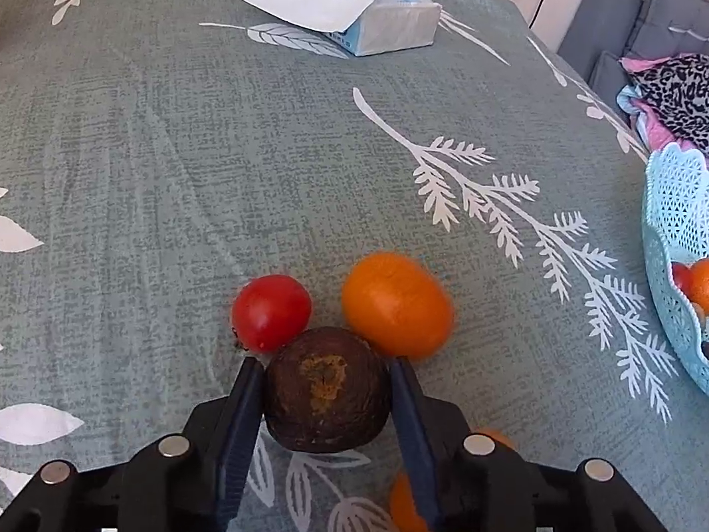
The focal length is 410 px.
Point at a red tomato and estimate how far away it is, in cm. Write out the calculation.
Location: (272, 306)
Edges: (236, 334), (304, 288)
Size in pixels = sqrt((304 - 236)^2 + (334 - 288)^2) = 82 px
Actual size: about 2.7 cm
Distance from the camera = focal length * actual size / size in pixels = 410 * 2.7 / 82 = 13.5 cm
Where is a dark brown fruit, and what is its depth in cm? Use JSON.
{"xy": [328, 384], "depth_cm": 11.5}
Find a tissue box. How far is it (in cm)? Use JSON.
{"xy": [398, 20], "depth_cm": 25.6}
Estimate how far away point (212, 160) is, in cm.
18.7
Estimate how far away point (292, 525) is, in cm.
11.1
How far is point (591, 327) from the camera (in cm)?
18.1
